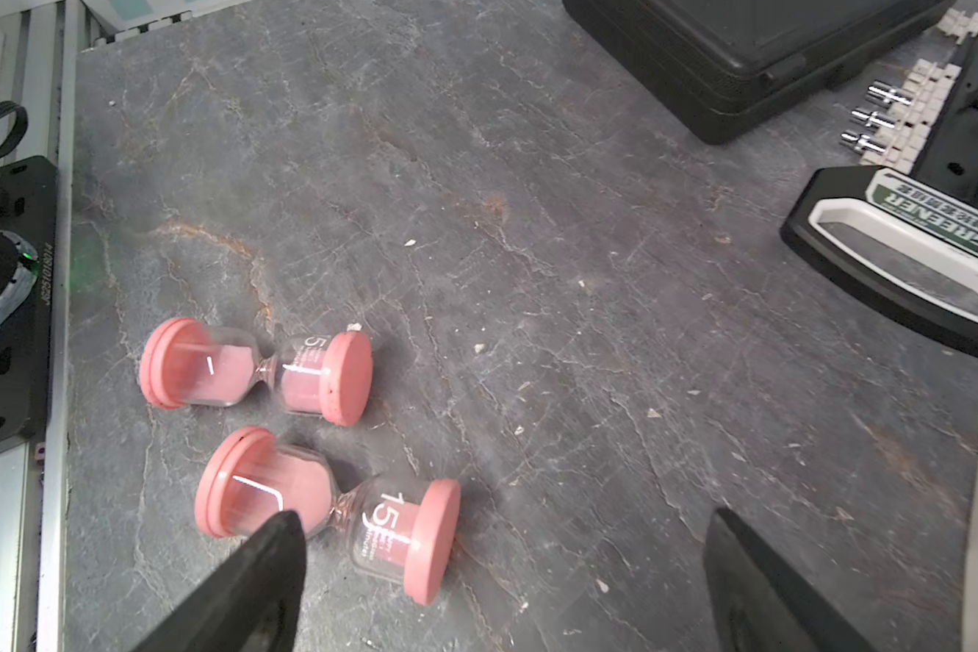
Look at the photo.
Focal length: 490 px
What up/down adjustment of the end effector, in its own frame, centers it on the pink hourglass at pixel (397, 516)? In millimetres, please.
down 79 millimetres

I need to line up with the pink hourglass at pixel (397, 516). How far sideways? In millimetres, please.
left 44 millimetres

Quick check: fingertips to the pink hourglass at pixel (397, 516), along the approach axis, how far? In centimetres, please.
7.0 centimetres

